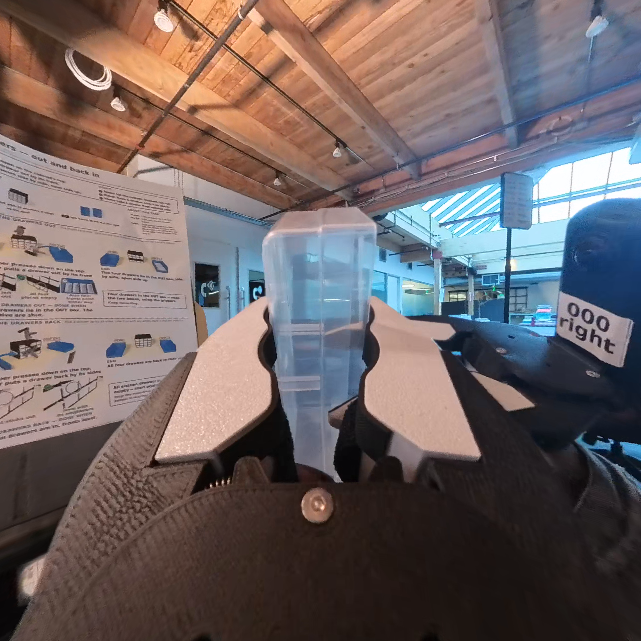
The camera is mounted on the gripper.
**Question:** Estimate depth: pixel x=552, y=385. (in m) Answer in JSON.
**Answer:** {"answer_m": 0.129}

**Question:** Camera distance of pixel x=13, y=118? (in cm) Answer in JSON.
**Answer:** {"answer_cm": 331.5}

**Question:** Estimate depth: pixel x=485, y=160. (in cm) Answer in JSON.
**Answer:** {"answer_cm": 367.5}

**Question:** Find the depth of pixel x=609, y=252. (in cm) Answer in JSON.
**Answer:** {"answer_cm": 12.5}

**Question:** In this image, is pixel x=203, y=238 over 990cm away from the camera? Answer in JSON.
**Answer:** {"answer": false}

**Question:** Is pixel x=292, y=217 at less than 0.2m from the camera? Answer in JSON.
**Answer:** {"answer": true}

